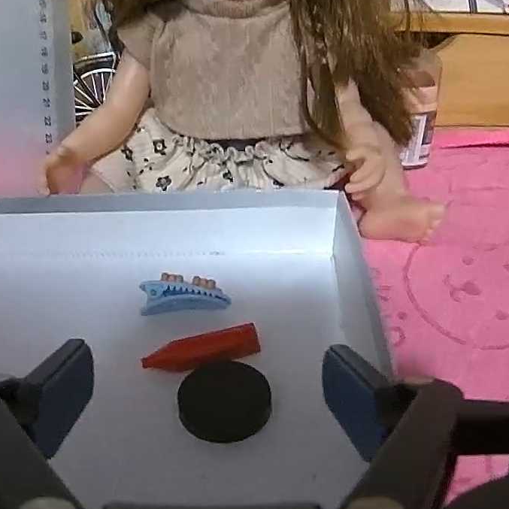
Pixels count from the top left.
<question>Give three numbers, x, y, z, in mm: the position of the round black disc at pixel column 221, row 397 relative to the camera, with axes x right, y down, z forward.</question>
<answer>(3, 63, 191)</answer>
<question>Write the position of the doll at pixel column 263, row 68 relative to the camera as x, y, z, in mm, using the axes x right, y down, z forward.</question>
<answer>(26, -78, 287)</answer>
